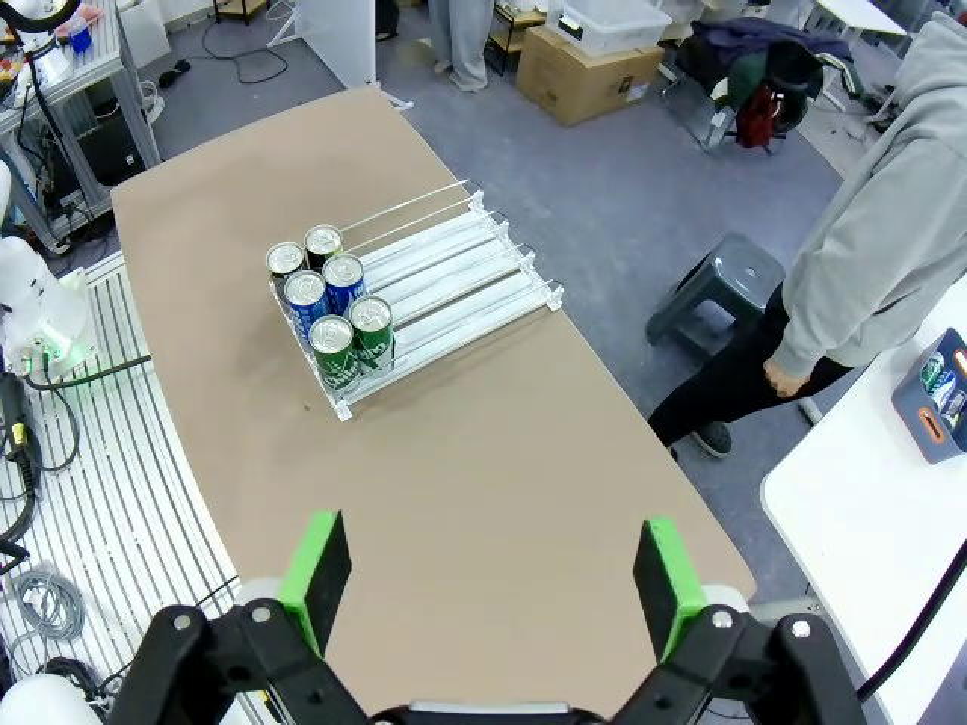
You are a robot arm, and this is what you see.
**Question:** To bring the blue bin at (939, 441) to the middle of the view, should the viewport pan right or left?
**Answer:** Right.

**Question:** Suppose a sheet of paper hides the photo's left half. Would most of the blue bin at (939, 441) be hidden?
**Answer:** No.

